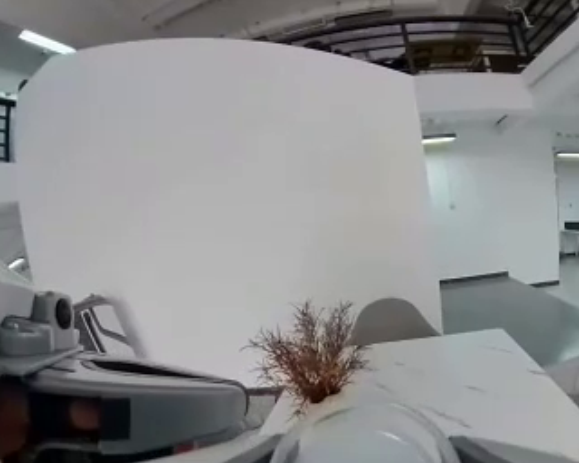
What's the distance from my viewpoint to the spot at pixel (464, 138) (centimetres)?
Somewhere near 358.3 cm.

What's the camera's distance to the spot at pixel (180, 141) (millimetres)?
I'd estimate 1794 mm.

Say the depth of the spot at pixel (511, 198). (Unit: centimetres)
It's roughly 332.4 cm from the lens.

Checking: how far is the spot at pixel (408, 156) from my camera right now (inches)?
About 58.5 in.

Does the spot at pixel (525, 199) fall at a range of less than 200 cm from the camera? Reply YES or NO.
NO.

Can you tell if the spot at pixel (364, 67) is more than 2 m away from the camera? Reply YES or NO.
NO.

